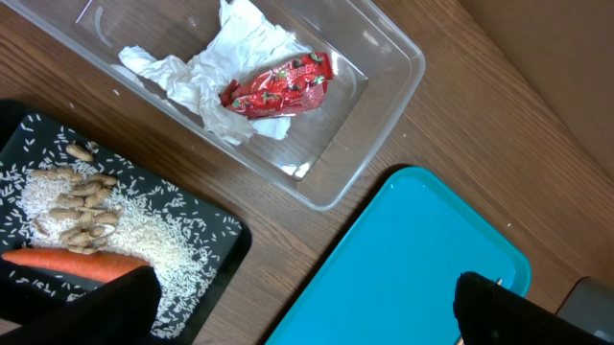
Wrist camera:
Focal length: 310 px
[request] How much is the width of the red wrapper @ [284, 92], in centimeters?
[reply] 4.8cm
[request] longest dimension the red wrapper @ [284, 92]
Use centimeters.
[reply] 11.4cm
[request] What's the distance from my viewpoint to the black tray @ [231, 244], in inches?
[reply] 14.6in
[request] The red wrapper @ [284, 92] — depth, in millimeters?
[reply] 309mm
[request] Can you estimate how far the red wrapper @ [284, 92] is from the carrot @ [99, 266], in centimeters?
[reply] 26.3cm
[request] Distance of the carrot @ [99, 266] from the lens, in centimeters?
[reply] 32.0cm
